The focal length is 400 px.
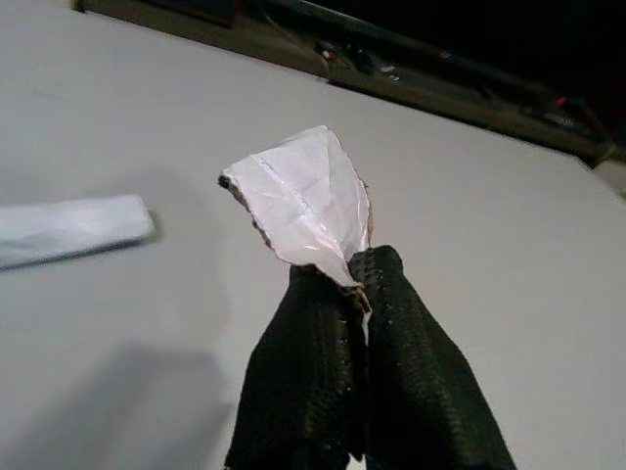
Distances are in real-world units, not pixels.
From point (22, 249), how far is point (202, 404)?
4.34 inches

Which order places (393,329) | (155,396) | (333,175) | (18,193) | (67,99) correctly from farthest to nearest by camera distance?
(67,99) → (18,193) → (155,396) → (333,175) → (393,329)

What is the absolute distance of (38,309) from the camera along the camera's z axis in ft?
0.563

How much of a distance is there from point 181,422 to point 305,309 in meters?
0.121

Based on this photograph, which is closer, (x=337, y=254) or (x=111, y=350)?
(x=337, y=254)

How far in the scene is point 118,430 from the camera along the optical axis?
0.148m

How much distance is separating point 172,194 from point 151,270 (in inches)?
2.58

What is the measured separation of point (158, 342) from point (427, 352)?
0.491 ft

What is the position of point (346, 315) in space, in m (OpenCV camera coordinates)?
(0.006, 0.015, 0.070)

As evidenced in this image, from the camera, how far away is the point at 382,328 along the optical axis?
0.067 metres

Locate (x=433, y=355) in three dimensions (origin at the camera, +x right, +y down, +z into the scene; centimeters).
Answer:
(1.9, 2.0, 6.2)

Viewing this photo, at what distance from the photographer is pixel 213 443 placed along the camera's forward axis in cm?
15.5

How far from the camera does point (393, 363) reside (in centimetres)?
6.3

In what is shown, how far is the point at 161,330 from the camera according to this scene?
18.4 centimetres

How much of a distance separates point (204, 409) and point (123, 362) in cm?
4.0

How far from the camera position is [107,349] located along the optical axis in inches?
6.66

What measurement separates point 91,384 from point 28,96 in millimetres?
233

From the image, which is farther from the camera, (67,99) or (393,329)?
(67,99)

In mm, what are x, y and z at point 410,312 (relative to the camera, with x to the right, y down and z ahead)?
(17, 15, 69)

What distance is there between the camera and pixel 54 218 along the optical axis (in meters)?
0.202

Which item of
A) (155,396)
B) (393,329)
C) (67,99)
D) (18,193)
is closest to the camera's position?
(393,329)

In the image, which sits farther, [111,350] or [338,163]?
[111,350]

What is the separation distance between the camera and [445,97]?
1024mm
